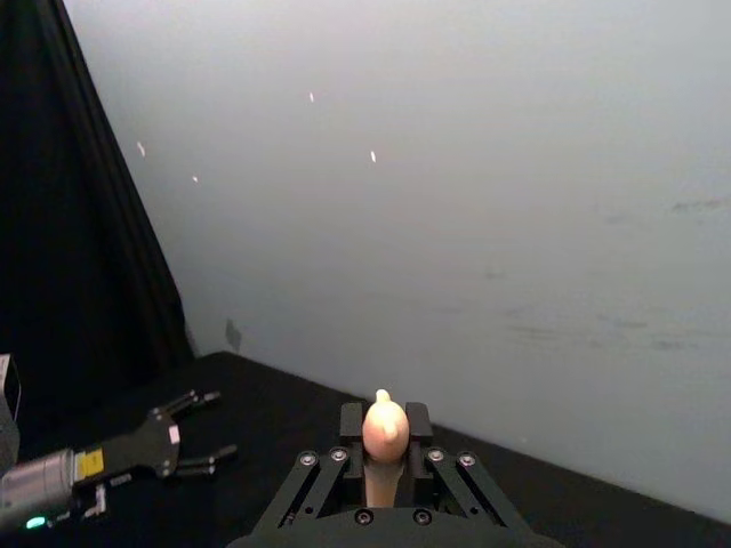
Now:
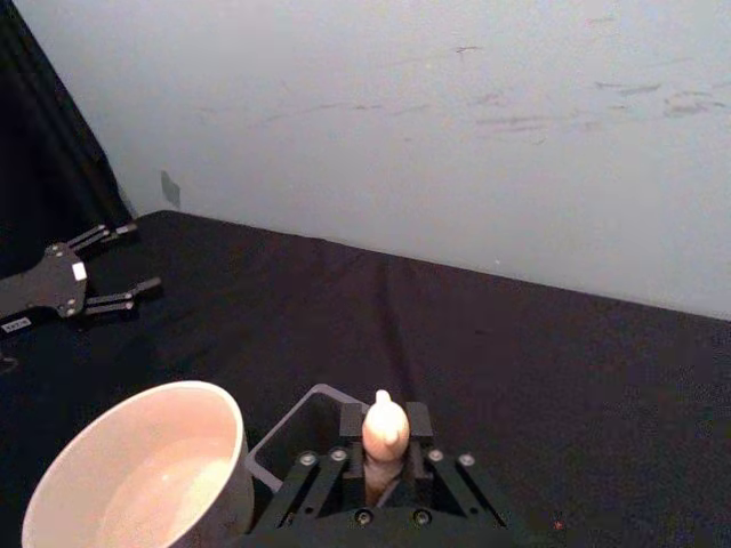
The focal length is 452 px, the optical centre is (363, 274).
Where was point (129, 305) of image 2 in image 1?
[212, 469]
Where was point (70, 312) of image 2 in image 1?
[165, 472]
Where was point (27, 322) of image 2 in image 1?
[129, 478]
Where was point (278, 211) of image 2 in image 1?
[328, 369]
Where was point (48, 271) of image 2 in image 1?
[150, 432]
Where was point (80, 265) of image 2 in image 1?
[175, 428]
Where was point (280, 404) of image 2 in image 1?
out of view
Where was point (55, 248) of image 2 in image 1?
[156, 411]
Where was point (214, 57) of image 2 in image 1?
[289, 246]
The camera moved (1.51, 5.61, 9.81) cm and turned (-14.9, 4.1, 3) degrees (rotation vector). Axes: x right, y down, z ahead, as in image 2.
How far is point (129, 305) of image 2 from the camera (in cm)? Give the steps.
Same point in image 1: (212, 469)
Lens distortion: small
Without the rotation = (212, 469) rotated by (14.9, -4.1, -3) degrees = (195, 352)
Parallax in x = 195 - 129 = 66 px
Pixels from centre = 195 - 363 = -168 px
Depth = (focal length × move right - pixels from centre × move ahead) / parallax = (452 × 1.51 - (-168) × 9.81) / 66 = (682.52 - (-1648.08)) / 66 = 2330.6 / 66 = 35.3 cm
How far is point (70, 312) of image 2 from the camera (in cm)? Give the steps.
Same point in image 1: (165, 472)
Lens distortion: small
Without the rotation = (165, 472) rotated by (14.9, -4.1, -3) degrees = (150, 358)
Parallax in x = 150 - 70 = 80 px
Pixels from centre = 150 - 363 = -213 px
Depth = (focal length × move right - pixels from centre × move ahead) / parallax = (452 × 1.51 - (-213) × 9.81) / 80 = (682.52 - (-2089.53)) / 80 = 2772.05 / 80 = 34.7 cm
